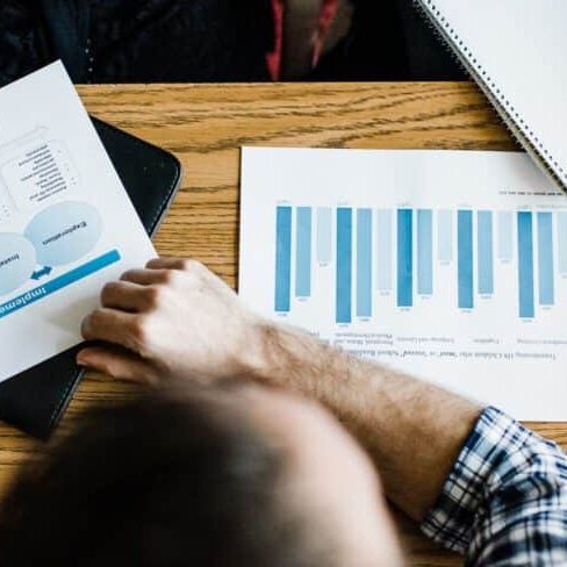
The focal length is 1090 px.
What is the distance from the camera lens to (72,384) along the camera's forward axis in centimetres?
99

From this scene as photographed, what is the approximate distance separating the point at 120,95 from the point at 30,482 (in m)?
0.48

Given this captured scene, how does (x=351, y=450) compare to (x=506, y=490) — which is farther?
(x=506, y=490)

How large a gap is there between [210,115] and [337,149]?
5.0 inches

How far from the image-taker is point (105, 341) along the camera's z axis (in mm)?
994

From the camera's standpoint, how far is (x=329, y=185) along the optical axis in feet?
3.42

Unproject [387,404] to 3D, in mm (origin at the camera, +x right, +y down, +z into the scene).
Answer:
(92, 108, 980)

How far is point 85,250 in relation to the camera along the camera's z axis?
1.01 m

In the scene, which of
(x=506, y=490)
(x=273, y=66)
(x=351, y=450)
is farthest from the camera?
(x=273, y=66)

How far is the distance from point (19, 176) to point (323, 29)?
23.8 inches

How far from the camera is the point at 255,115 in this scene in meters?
1.05

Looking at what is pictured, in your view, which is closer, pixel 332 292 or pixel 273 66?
pixel 332 292

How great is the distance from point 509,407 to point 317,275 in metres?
0.21

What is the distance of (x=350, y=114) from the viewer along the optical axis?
41.3 inches

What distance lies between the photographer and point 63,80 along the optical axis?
104 centimetres

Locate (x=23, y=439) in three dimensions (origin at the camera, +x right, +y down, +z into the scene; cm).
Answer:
(-24, 14, 99)

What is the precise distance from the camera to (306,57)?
128 cm

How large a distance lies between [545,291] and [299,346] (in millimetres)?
238

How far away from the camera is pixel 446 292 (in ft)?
3.36

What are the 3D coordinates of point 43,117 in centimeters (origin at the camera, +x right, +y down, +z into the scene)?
(-23, -16, 104)

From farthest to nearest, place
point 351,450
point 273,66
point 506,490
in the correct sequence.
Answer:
point 273,66
point 506,490
point 351,450

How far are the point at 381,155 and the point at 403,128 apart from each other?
0.11 feet

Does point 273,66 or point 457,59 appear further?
point 273,66
